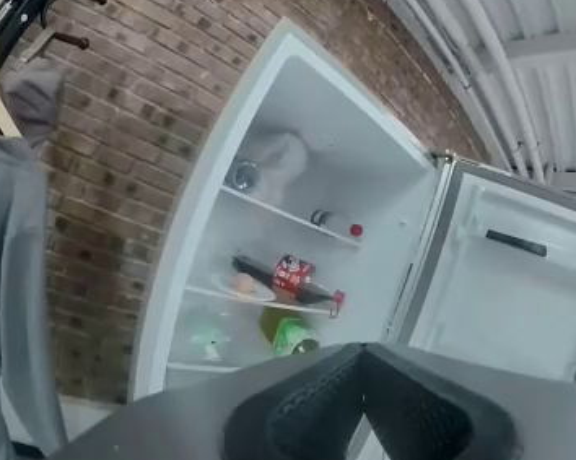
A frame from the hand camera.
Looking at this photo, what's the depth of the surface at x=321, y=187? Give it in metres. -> Close to 0.884 m.
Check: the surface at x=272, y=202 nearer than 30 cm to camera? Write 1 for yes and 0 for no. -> 0
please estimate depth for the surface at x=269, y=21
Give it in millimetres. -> Around 812 mm.
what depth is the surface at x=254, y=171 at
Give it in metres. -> Maybe 0.513 m.
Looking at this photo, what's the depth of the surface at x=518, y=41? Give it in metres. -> Roughly 0.884 m from the viewpoint.
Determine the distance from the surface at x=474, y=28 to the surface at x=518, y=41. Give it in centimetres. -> Roughly 39.6 cm.
